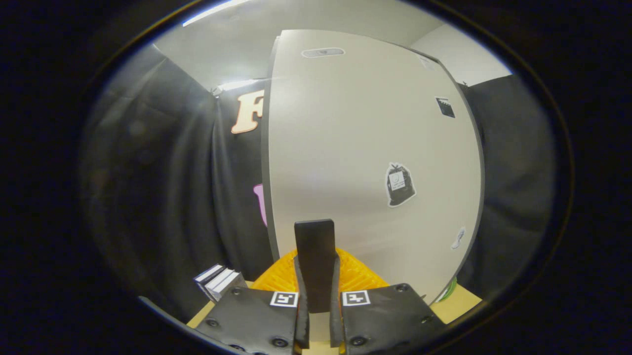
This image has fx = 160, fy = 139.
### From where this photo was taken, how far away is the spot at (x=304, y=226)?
~12.2 cm.

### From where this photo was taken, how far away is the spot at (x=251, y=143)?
~71.7 cm.

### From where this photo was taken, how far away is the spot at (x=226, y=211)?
~71.0 cm.

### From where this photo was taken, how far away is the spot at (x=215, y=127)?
~72.4 cm.

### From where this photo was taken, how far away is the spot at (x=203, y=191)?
~66.7 cm.

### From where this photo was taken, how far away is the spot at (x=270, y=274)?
~9.2 cm.

